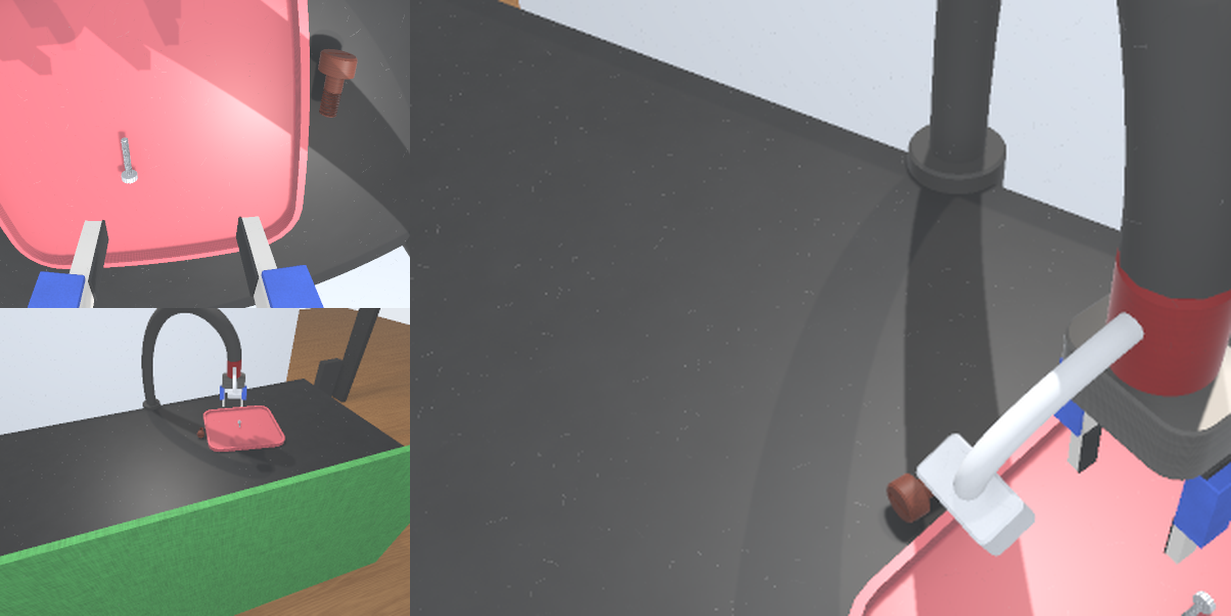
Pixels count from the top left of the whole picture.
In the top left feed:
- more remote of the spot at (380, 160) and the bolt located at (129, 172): the spot at (380, 160)
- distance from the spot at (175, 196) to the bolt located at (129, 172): 2.2 inches
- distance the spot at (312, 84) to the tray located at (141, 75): 5.5 inches
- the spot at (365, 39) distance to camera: 9.0 inches
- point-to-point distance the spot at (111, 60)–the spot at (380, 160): 11.3 inches
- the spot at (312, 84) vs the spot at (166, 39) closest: the spot at (166, 39)
